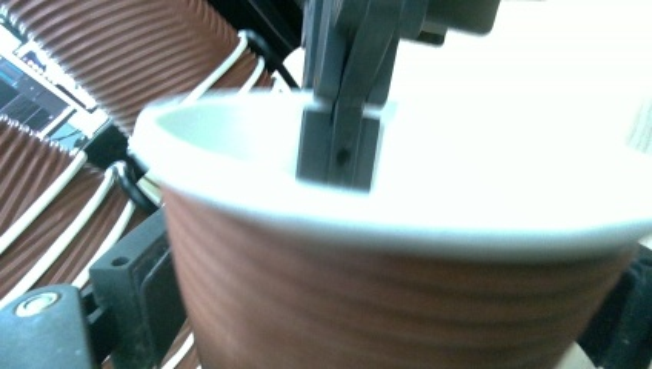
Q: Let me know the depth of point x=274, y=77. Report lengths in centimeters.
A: 20.1
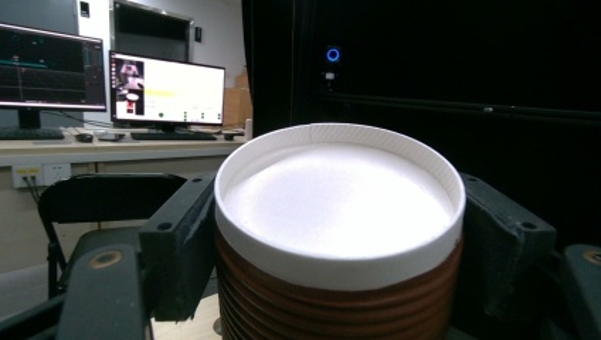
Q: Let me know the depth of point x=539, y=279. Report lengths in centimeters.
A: 6.9
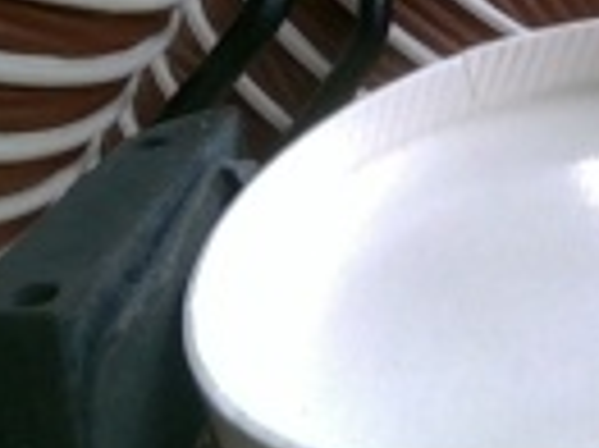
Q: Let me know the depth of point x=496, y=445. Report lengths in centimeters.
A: 7.0
